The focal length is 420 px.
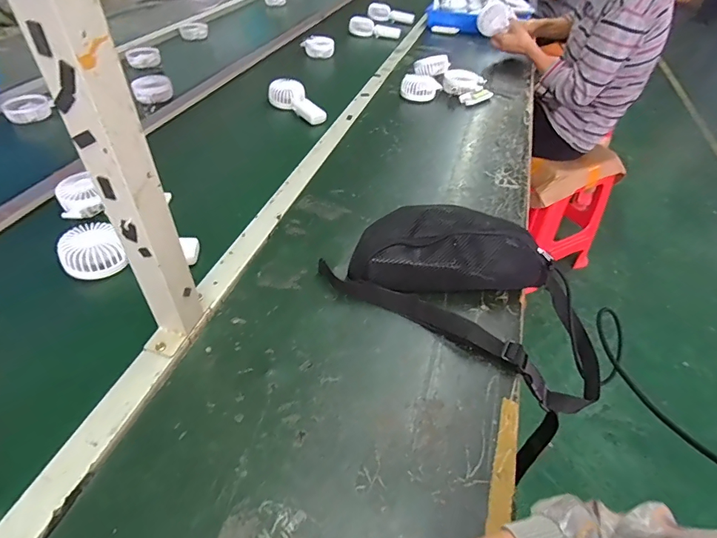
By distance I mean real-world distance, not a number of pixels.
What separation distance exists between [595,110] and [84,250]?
4.268ft

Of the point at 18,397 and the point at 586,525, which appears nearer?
the point at 586,525

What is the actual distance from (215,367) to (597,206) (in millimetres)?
1437

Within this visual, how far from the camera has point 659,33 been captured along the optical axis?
1.065 metres

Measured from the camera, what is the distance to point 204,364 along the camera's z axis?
50.4 cm

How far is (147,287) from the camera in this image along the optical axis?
0.467 meters

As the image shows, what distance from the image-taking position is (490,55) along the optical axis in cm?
135.0

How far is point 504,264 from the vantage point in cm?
56.7

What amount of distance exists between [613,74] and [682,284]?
3.210ft

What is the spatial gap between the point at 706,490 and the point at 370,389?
3.657 feet

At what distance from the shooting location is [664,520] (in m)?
0.302

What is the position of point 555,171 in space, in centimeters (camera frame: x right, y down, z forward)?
(60.6, -30.0, 128.6)

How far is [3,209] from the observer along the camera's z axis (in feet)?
2.223

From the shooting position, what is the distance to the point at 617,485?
1058 mm

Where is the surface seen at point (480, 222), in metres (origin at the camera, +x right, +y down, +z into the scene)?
(0.173, -0.066, 0.594)

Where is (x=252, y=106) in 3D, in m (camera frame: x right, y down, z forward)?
(-0.261, -0.399, 1.025)

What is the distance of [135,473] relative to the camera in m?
0.410

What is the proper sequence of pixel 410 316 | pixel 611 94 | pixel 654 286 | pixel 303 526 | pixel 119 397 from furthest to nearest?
pixel 654 286, pixel 611 94, pixel 410 316, pixel 119 397, pixel 303 526

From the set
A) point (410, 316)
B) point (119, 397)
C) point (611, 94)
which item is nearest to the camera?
point (119, 397)

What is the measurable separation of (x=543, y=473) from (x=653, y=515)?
0.925m

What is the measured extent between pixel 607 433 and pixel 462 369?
3.034 feet

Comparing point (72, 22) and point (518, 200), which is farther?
point (518, 200)
